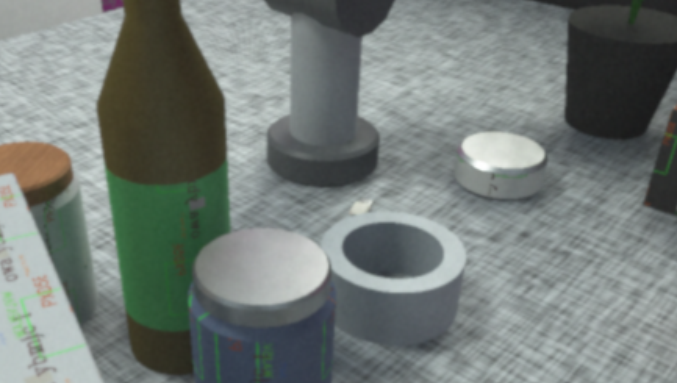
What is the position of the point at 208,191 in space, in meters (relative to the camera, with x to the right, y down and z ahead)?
(-0.078, 0.000, 0.454)

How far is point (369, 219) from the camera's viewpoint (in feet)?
1.988

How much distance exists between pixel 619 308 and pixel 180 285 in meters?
0.341

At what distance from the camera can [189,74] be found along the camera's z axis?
42.4cm

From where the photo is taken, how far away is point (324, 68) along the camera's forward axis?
707 mm

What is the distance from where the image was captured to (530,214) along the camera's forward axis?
716mm

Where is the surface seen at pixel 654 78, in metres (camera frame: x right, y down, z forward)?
(0.321, -0.114, 0.817)

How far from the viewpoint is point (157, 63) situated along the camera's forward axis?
1.359 ft

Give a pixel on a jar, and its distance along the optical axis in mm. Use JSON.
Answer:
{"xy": [263, 347], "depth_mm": 386}

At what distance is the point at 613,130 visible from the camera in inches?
33.65

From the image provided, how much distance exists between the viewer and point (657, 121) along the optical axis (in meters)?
0.908

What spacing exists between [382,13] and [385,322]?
0.982 feet

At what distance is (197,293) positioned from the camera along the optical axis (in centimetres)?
39.5
